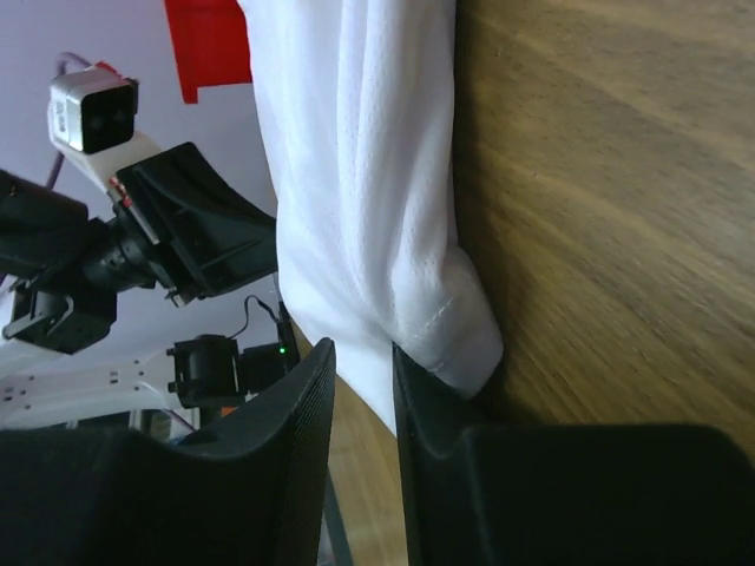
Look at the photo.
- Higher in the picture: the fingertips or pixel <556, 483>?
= the fingertips
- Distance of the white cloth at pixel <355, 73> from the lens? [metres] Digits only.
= 0.093
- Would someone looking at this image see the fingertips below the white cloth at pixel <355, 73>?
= yes
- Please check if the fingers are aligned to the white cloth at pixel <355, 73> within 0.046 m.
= no
